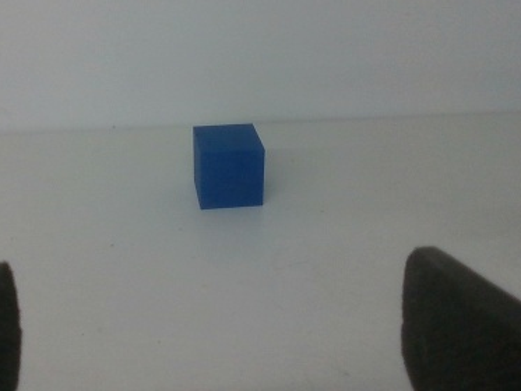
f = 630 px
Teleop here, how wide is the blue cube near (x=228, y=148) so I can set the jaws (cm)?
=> 5.3cm
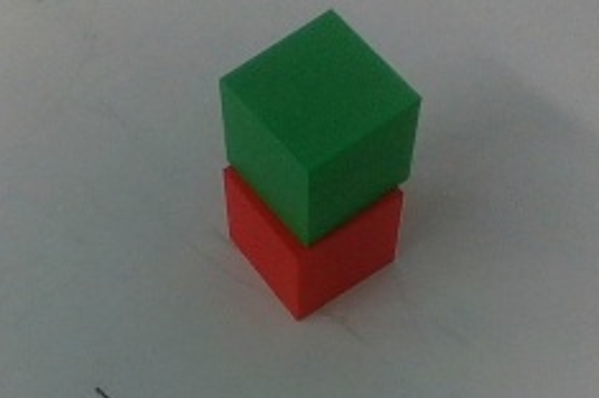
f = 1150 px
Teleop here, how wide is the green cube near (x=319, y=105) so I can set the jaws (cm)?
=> 6.7cm
